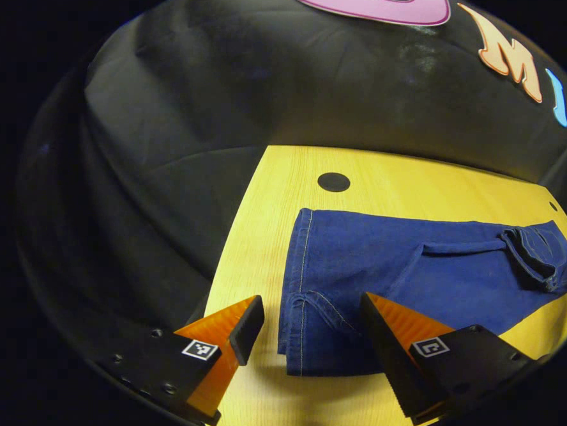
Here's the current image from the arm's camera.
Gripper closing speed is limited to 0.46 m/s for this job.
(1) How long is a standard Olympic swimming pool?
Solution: 50 metres
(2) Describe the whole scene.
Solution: A folded piece of blue denim clothing lies on a pale wooden table, with a gripper's two black and orange fingers reaching in from the bottom. Black fabric hangs behind the table. Part of some colorful lettering shows at the top right.
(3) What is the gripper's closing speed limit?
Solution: 0.46 m/s
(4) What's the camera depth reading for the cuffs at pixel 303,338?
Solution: 14.7cm or so.
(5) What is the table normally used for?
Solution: It gives a flat surface for placing things or working on.
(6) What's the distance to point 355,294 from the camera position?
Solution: Depth: 17.4cm.
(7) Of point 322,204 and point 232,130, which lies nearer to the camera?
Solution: I'd say point 322,204.
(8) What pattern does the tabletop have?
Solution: Woodgrain
